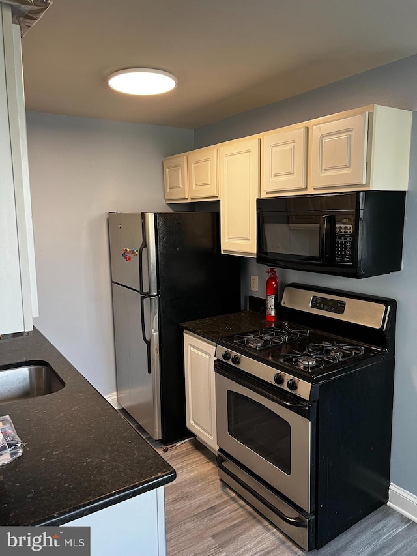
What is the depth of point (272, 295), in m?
2.799
